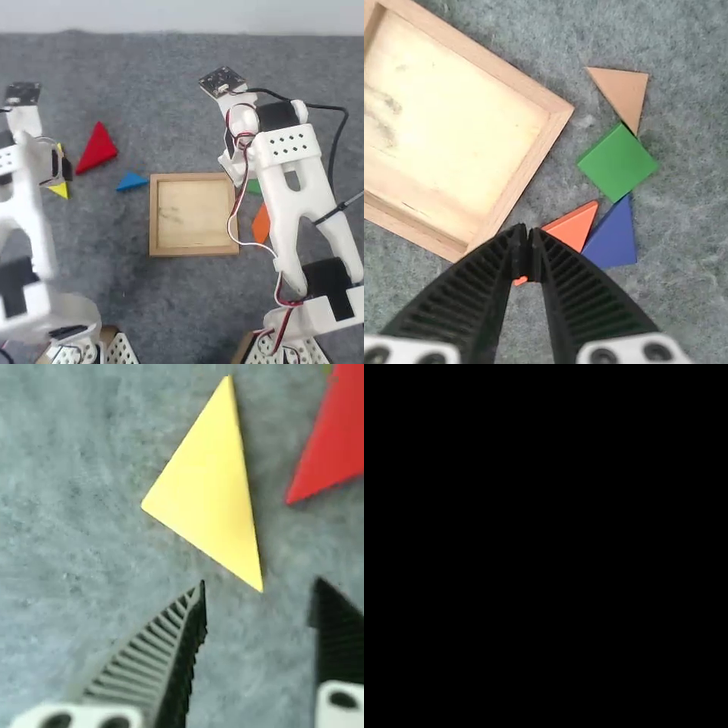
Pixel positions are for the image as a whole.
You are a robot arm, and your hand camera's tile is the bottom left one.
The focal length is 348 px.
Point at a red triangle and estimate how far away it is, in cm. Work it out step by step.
Location: (363, 428)
Opposite edges: (328, 384), (363, 471)
Size in the image = sqrt((363 - 328)**2 + (471 - 384)**2) = 94 px
Real size ~ 3.7 cm
Distance from the camera = focal length * real size / size in the image = 348 * 3.7 / 94 = 13.7 cm
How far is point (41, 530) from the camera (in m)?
0.154
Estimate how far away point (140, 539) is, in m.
0.155
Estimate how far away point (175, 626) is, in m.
0.102
